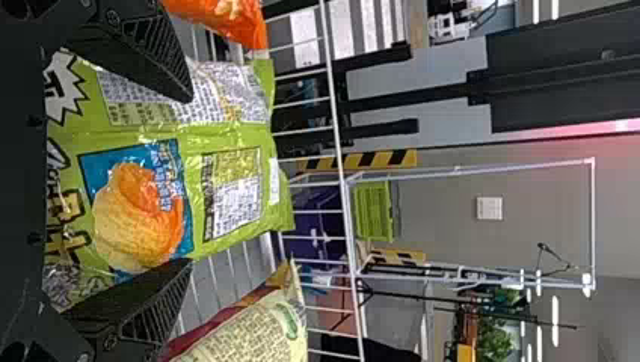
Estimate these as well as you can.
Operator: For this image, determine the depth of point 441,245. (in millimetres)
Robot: roughly 1958 millimetres
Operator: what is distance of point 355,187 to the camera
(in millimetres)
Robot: roughly 1779 millimetres
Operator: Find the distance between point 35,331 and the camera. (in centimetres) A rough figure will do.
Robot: roughly 9 centimetres
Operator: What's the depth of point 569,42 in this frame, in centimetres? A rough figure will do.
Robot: roughly 99 centimetres
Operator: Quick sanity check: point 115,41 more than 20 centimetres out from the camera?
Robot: no
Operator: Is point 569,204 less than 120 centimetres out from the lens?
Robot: no
